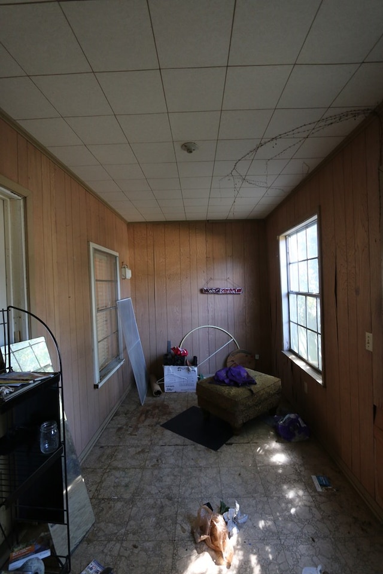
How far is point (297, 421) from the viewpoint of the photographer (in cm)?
239

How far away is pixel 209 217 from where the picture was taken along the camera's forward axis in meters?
3.74

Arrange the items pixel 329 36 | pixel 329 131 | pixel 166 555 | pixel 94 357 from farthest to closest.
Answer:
pixel 94 357
pixel 329 131
pixel 166 555
pixel 329 36

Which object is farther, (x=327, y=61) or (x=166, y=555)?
(x=166, y=555)

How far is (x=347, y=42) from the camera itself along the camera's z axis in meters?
1.03

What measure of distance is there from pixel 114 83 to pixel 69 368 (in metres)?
2.01

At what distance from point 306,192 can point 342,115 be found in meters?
0.99

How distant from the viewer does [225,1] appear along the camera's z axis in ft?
2.87

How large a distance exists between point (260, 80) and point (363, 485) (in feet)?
8.67

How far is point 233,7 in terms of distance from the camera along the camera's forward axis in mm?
895

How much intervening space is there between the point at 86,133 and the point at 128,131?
28cm

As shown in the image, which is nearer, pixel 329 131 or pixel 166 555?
pixel 166 555

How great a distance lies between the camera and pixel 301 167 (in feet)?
7.04

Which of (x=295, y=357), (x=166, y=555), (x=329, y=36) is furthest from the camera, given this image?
(x=295, y=357)

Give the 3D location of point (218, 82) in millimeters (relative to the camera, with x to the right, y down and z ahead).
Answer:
(137, -1055, 1221)

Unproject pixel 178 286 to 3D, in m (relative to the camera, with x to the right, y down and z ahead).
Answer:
(-0.22, 0.00, 3.93)

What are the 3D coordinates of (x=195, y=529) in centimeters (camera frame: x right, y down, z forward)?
(2, 152, 149)

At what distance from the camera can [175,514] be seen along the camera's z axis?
160cm

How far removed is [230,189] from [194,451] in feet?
8.86

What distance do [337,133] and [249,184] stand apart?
945 millimetres

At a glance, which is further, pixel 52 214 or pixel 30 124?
pixel 52 214

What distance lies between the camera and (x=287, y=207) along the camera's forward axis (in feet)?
9.73

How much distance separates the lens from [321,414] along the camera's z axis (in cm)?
228
